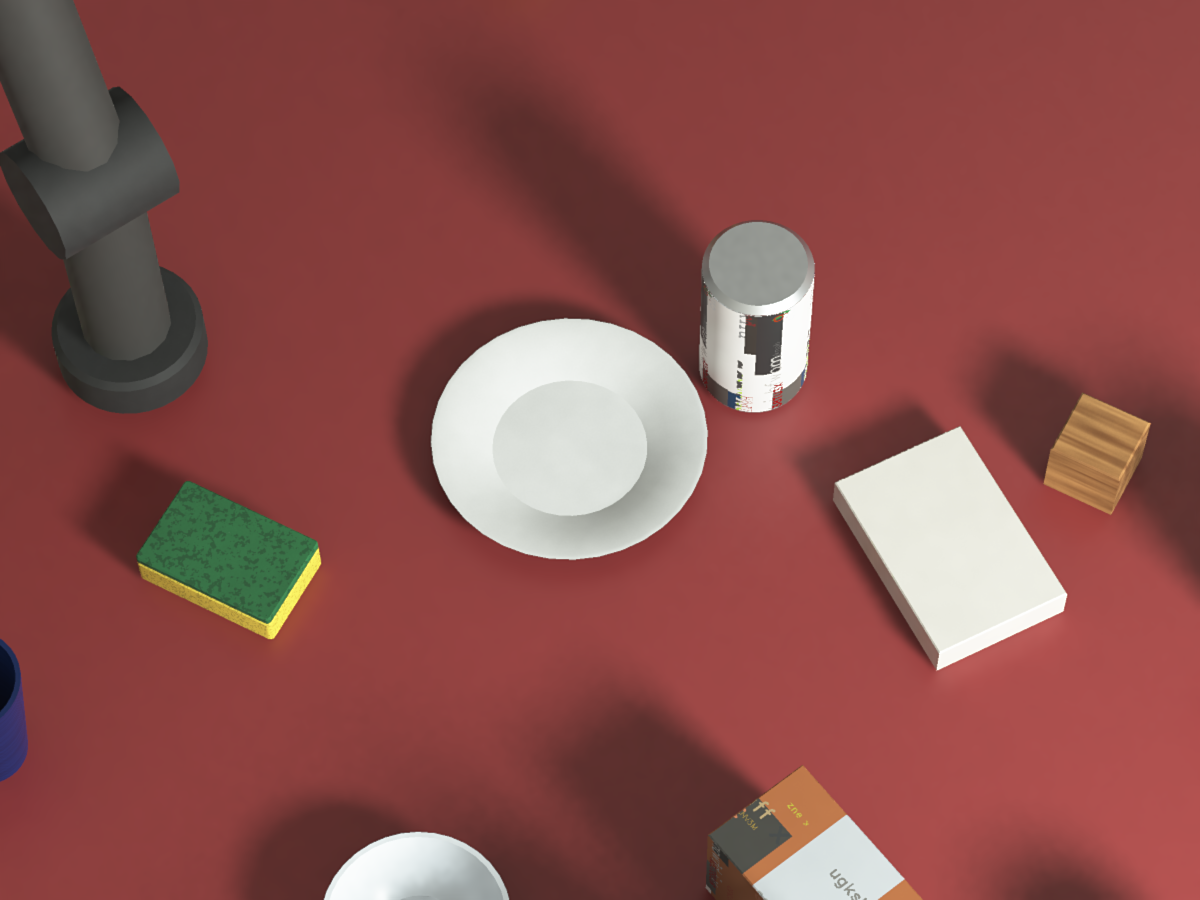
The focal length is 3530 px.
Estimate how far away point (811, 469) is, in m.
2.138
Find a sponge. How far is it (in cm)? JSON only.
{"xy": [229, 559], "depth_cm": 208.2}
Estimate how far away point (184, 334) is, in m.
2.149
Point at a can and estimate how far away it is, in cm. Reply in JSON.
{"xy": [755, 315], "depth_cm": 205.4}
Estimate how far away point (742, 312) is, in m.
2.055
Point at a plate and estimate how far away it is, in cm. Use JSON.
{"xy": [569, 439], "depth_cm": 214.6}
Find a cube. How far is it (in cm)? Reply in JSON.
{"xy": [1096, 453], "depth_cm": 209.1}
